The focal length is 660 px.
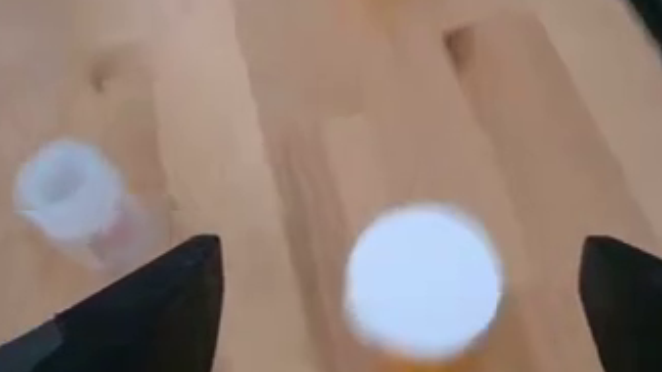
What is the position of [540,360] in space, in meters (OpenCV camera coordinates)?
(0.074, 0.062, 0.235)

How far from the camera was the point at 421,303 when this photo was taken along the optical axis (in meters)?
0.18

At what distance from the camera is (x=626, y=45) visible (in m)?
0.30

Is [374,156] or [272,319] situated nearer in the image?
[272,319]

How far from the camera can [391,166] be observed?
0.28m

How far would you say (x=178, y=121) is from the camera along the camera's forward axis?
0.30m

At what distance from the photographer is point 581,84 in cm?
28.9

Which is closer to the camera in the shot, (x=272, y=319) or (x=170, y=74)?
(x=272, y=319)

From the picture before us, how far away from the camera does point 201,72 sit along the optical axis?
12.42 inches

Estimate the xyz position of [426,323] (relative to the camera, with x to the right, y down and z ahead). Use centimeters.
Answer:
(2.6, 3.7, 18.1)

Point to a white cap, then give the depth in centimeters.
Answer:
[426, 299], 18.4 centimeters

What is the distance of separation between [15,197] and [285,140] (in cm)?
12.2

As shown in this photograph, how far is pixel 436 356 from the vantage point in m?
0.18

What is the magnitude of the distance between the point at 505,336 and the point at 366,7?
6.73 inches

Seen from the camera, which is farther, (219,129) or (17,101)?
(17,101)

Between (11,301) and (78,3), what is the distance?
0.16m

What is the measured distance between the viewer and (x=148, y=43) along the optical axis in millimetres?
328

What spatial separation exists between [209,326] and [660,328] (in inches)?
2.45
